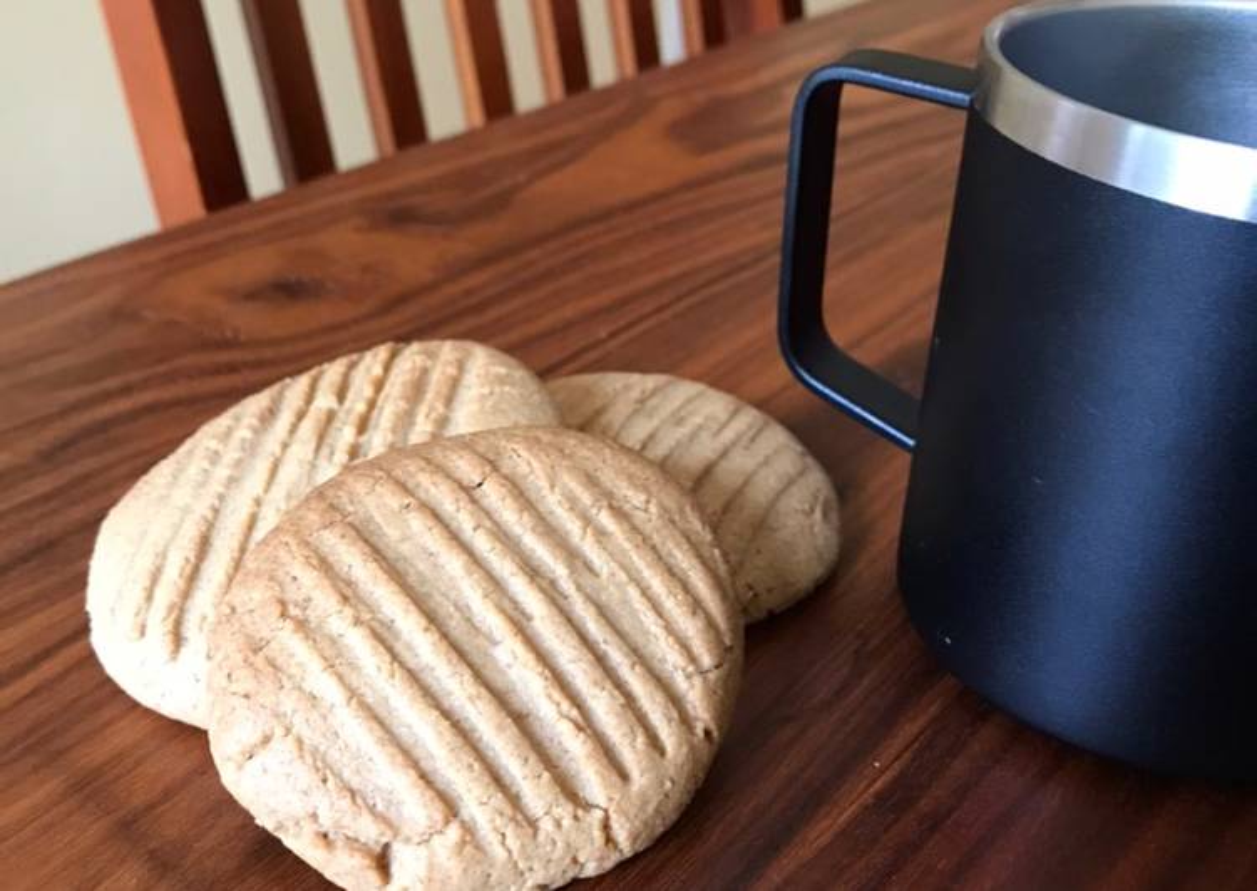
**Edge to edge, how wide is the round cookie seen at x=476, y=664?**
8 cm.

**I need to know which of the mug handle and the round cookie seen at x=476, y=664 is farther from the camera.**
The mug handle.

